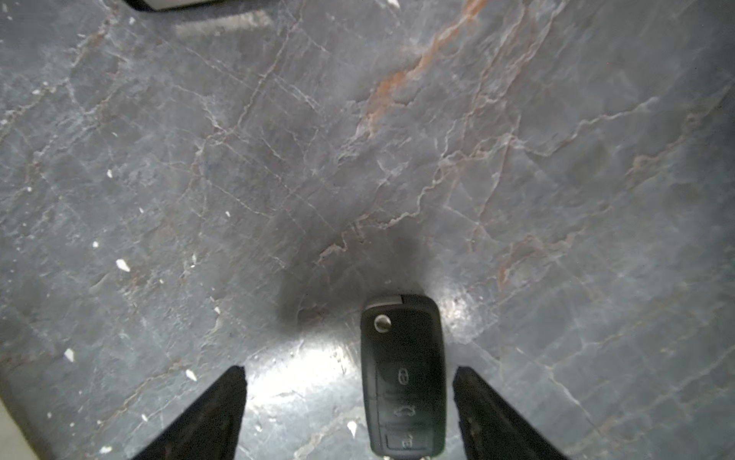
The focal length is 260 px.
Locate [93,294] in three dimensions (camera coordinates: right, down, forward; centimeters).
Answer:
(-11.9, 2.8, 11.8)

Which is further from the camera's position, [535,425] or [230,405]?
[535,425]

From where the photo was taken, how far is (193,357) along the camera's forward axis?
120 millimetres

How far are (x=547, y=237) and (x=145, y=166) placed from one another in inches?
6.86

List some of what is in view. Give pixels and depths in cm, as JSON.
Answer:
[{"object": "car key", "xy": [404, 378], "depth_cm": 10.0}]

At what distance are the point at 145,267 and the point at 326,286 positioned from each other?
82 millimetres

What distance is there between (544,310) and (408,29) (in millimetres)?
124

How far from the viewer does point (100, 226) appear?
115mm

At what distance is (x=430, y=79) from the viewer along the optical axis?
0.104 m

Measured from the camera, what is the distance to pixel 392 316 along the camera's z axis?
99mm

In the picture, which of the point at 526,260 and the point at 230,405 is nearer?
the point at 230,405

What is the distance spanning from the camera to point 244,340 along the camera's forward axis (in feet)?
0.388

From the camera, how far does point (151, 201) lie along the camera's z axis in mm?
113

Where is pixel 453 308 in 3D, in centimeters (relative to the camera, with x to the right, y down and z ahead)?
(4.4, 3.2, 11.3)

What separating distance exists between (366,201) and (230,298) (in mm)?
73

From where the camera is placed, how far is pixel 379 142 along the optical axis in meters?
0.107

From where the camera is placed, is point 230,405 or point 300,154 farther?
point 300,154

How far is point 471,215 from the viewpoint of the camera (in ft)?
0.357
